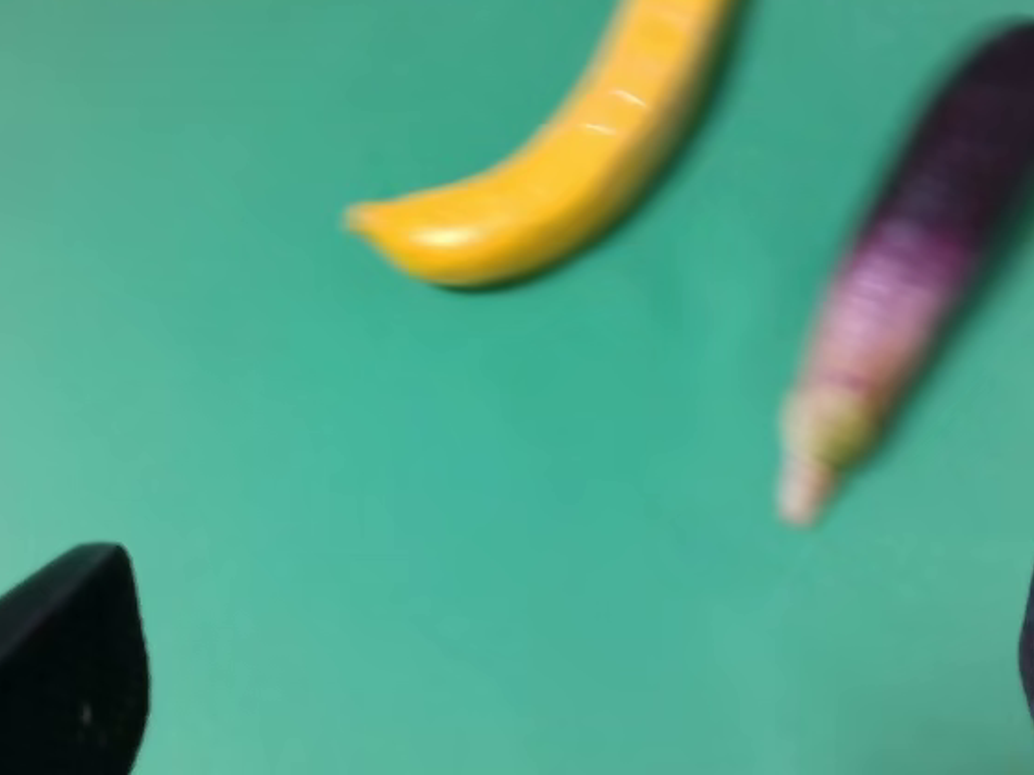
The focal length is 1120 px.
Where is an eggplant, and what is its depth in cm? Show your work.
Pixel: (994, 123)
Endpoints: (857, 235), (962, 296)
Size in the image = √((962 - 857)² + (296 - 235)²) = 121 px
True size ≈ 3.5 cm
Distance = focal length × true size / size in the image = 1120 × 3.5 / 121 = 32.4 cm
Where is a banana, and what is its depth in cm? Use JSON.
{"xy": [492, 228], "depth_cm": 37.1}
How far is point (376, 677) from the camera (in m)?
0.36
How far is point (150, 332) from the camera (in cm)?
41.6
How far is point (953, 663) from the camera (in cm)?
33.2
